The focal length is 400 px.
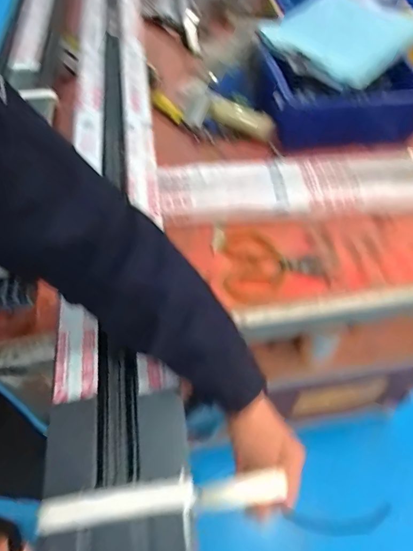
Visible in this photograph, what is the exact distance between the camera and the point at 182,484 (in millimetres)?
364

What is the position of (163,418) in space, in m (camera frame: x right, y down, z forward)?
(-0.044, 0.146, 0.405)

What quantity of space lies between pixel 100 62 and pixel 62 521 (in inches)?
32.05

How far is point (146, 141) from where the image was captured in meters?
0.68

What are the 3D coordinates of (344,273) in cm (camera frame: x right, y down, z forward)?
(21.2, -0.3, 60.5)

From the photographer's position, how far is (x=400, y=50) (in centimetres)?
97.1

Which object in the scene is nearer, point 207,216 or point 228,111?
point 207,216

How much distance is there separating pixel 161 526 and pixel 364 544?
169.8 centimetres

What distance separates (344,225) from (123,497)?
0.50 meters

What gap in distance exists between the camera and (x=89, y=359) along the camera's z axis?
446 mm

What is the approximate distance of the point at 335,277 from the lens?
1.945 feet

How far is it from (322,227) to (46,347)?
0.45 m

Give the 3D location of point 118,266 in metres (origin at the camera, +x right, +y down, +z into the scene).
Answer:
(-0.079, -0.008, 0.361)

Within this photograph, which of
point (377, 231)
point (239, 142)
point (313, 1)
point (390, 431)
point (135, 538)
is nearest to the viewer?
point (135, 538)

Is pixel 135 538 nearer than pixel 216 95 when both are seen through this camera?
Yes

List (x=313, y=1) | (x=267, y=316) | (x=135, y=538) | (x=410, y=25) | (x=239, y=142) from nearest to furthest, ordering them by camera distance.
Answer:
(x=135, y=538)
(x=267, y=316)
(x=239, y=142)
(x=410, y=25)
(x=313, y=1)

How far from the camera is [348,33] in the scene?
39.92 inches

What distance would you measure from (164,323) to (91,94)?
0.57m

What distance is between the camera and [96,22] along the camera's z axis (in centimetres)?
96.2

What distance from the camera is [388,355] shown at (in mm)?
922

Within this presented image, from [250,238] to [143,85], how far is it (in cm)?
39.7

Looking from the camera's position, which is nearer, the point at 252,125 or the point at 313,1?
the point at 252,125

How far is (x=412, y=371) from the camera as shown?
0.92m
